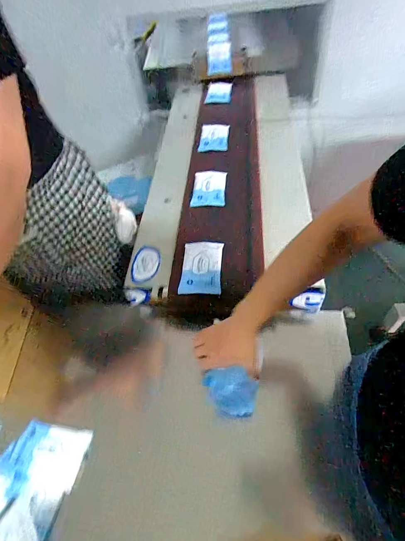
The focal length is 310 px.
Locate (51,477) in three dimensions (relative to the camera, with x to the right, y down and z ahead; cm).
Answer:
(-27.0, 36.9, 54.8)

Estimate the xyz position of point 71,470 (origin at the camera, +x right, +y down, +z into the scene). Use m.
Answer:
(-0.237, 0.362, 0.557)

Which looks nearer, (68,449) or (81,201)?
(68,449)

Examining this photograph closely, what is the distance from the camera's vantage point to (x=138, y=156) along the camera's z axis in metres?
1.488

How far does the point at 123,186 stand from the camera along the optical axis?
4.496 feet

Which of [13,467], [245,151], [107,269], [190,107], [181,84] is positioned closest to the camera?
[13,467]

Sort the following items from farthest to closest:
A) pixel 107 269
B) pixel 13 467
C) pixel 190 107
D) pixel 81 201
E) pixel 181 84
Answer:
1. pixel 181 84
2. pixel 190 107
3. pixel 107 269
4. pixel 81 201
5. pixel 13 467

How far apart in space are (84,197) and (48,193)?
78 mm

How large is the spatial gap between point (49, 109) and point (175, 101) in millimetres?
515

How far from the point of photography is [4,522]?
0.503 meters

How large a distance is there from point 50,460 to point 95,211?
512 millimetres

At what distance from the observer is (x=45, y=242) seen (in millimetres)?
675

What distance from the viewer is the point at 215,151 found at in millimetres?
1057

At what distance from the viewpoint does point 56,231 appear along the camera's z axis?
0.675 m

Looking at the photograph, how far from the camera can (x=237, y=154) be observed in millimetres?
1117

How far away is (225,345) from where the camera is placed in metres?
0.560

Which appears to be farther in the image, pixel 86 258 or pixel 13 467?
pixel 86 258

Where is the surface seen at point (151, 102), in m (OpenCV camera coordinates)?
(-0.271, -0.887, 1.625)

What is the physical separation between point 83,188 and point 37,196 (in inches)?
4.20

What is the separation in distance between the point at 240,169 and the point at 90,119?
0.713 m

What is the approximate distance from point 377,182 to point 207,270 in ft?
1.318

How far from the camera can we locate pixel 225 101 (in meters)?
1.336

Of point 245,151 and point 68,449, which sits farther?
point 245,151
